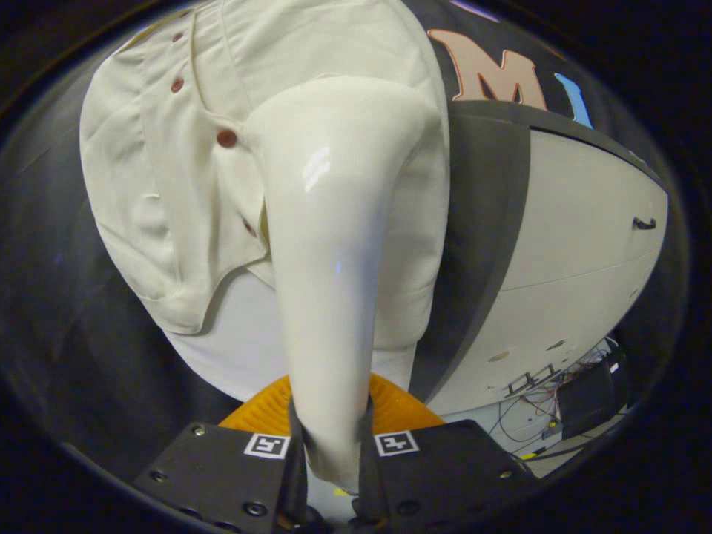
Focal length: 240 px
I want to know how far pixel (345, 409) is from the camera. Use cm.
8.3 cm
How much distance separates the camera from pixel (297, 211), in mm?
73 mm
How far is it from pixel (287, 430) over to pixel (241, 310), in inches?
5.0 in
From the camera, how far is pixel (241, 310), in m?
0.176 m
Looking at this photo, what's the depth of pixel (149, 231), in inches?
5.6 in
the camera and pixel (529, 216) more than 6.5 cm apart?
yes
